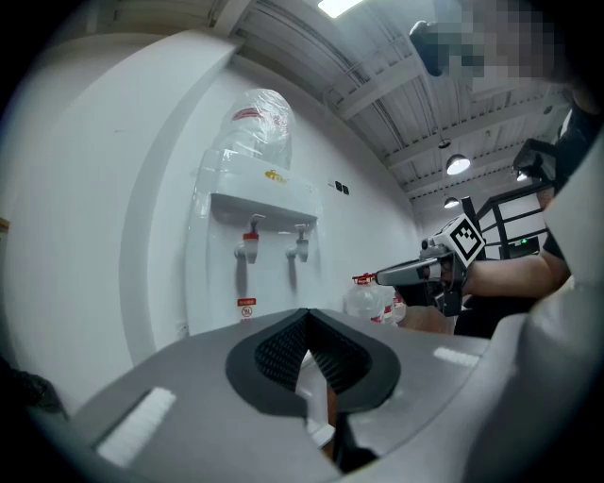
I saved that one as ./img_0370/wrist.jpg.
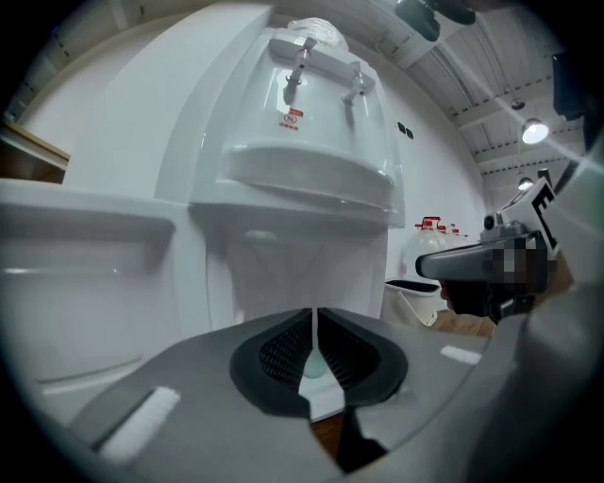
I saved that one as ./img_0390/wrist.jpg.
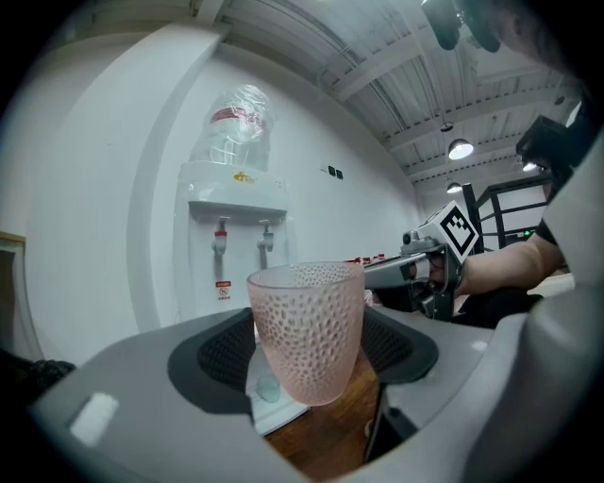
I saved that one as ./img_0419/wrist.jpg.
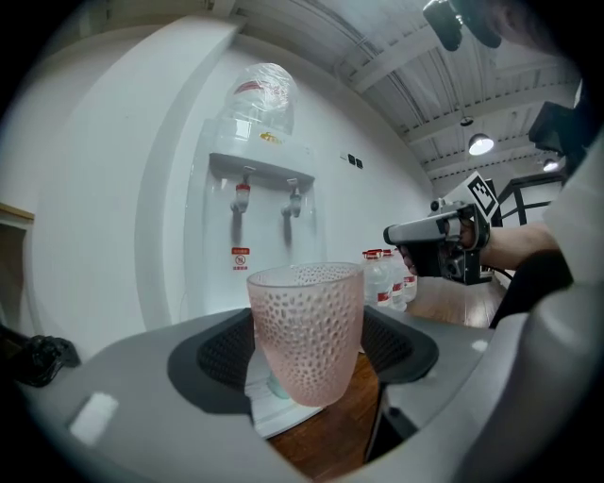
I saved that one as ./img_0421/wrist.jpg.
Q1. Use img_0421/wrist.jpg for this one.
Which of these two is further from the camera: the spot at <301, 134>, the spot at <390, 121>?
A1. The spot at <390, 121>

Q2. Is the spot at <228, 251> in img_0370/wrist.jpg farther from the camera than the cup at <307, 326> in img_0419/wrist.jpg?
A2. Yes

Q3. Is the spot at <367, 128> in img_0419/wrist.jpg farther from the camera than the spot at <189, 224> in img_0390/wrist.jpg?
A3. Yes

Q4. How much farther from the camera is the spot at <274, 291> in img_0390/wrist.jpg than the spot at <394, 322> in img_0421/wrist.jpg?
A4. 290mm

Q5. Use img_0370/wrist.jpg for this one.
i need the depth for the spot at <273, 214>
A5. About 299mm

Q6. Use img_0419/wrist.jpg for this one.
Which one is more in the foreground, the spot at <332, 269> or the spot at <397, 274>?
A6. The spot at <332, 269>

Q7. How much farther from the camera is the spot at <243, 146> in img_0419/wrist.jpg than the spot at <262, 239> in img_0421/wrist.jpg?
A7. 74mm

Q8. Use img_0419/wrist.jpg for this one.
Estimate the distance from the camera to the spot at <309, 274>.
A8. About 107mm

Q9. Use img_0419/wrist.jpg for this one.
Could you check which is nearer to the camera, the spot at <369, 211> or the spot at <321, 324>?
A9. The spot at <321, 324>

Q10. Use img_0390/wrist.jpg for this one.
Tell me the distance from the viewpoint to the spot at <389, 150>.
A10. About 212mm

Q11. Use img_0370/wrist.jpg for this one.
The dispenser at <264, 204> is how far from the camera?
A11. About 266mm

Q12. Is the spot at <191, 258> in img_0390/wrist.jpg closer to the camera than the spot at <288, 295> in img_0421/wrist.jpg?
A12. No

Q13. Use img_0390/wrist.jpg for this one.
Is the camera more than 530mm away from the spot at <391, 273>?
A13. Yes

